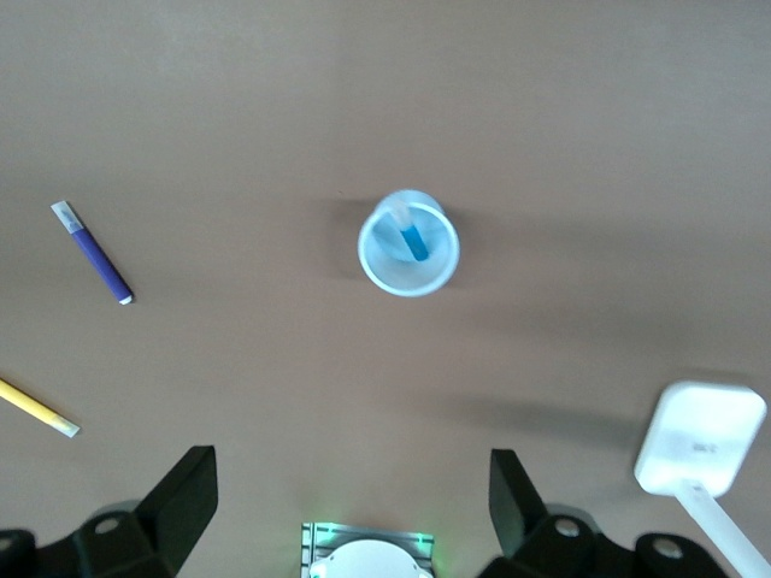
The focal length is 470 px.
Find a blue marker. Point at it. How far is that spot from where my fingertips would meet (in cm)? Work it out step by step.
Where the fingertips would meet: pixel (357, 460), depth: about 16.4 cm
Blue marker: pixel (87, 243), depth: about 53.5 cm
Forward = object depth - fingertip depth = 53.5 - 16.4 = 37.1 cm
Right of the fingertips: about -33.8 cm
Down from the fingertips: about -11.4 cm
Distance = sqrt(forward^2 + right^2 + down^2) = sqrt(37.1^2 + (-33.8)^2 + (-11.4)^2) = 51.5 cm
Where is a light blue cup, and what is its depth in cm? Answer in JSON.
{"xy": [389, 264], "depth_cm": 50.4}
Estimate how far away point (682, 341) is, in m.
0.56
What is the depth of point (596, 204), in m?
0.50
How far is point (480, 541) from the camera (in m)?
0.69
